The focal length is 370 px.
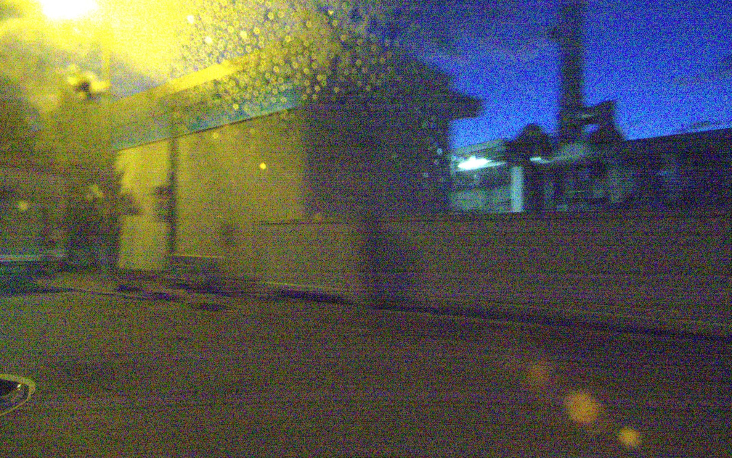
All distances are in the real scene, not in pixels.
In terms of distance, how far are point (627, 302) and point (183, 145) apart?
16349 mm

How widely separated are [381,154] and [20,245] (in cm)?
1159

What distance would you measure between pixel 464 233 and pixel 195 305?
20.8 feet

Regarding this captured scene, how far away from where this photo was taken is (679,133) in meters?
19.0

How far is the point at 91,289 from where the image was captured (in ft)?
37.6

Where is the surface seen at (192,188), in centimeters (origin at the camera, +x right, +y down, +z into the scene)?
(-727, -189, 1564)

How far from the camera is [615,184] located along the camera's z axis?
803 inches

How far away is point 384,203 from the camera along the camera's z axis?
532 inches

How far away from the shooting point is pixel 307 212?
1149 cm

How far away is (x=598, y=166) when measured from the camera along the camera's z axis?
78.8 ft

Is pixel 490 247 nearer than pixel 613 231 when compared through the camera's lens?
No

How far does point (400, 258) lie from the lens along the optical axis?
8.56m

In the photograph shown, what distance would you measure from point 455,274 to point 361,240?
2.31m

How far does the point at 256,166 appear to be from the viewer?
45.0 ft

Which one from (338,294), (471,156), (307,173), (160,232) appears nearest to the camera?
(338,294)

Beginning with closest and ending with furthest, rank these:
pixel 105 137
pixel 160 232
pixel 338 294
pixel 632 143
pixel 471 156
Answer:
pixel 338 294
pixel 105 137
pixel 160 232
pixel 632 143
pixel 471 156

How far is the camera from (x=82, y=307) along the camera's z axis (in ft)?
27.5

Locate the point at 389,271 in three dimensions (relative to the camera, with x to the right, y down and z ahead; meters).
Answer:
(0.53, 0.79, 8.72)

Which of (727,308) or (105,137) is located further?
(105,137)

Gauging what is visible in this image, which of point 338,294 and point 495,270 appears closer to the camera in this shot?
point 495,270

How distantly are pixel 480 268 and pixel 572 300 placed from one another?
68.1 inches

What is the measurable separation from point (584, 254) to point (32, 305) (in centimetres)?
1184

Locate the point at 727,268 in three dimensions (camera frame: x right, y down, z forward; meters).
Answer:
(5.50, 0.47, 5.71)
